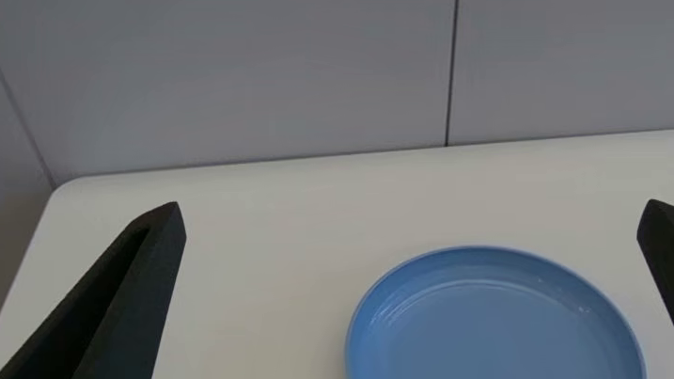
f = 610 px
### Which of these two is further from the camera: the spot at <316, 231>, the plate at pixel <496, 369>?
The spot at <316, 231>

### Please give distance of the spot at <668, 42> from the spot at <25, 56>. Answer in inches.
22.8 inches

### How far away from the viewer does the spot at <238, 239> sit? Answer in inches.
21.2 inches

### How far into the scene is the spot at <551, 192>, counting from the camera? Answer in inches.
22.0 inches

